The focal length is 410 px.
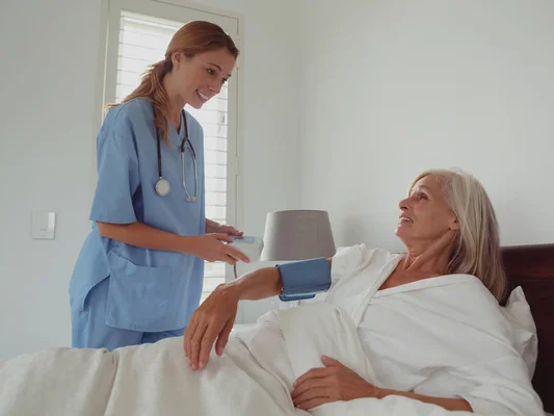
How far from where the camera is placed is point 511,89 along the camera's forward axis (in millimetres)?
1215

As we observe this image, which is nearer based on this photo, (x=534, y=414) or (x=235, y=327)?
(x=534, y=414)

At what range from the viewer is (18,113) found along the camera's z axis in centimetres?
210

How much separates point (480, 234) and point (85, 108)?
6.73 ft

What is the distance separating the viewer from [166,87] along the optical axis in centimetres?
136

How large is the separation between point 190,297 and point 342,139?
1.26m

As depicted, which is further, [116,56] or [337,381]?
[116,56]

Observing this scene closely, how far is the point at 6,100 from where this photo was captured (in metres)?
2.09

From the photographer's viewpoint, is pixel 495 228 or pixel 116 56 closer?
pixel 495 228

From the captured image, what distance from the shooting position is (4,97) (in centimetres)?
209

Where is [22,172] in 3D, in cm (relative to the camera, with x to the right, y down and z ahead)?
(-128, -18, 208)

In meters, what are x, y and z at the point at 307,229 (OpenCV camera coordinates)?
(0.14, 0.10, 1.91)

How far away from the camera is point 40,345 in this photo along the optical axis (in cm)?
202

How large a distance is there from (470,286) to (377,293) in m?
0.22

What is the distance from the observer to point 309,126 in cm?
257

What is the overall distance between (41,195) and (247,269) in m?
1.18

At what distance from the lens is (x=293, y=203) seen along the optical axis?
2639 millimetres

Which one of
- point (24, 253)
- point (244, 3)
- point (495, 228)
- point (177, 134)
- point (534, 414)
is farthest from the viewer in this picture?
point (244, 3)

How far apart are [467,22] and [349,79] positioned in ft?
2.58

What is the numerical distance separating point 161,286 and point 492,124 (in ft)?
3.70

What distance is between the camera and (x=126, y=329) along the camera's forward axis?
1118mm

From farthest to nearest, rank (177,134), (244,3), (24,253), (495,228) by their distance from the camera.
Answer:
1. (244,3)
2. (24,253)
3. (177,134)
4. (495,228)

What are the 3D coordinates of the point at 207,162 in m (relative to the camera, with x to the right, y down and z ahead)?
(-0.42, -0.27, 2.47)
